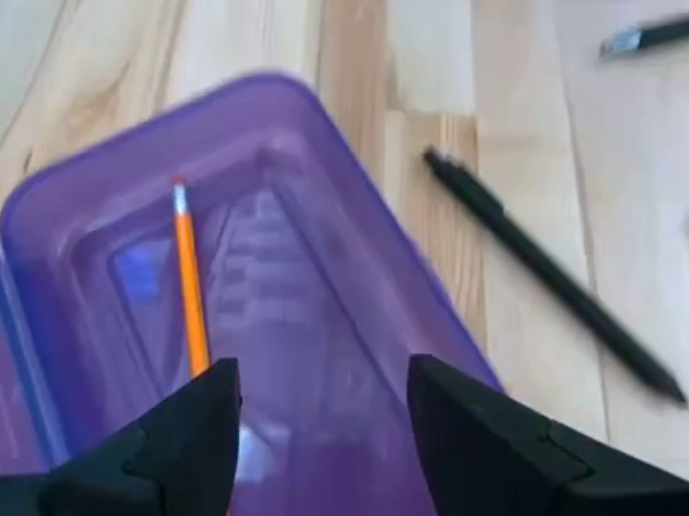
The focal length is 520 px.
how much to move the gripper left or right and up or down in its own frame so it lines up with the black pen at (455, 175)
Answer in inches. right 2.7 / up 1.0
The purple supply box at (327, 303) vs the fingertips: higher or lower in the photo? higher
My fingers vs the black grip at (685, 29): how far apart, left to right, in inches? right 7.5
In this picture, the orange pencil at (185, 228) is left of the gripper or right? left
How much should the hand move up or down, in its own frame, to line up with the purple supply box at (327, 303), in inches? down 1.0
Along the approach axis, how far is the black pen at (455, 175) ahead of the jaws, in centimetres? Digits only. 14.5
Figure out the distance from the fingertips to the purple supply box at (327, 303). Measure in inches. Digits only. 4.4
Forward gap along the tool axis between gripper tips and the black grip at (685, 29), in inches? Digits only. 7.4
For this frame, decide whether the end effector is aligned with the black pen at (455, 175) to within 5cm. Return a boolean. false
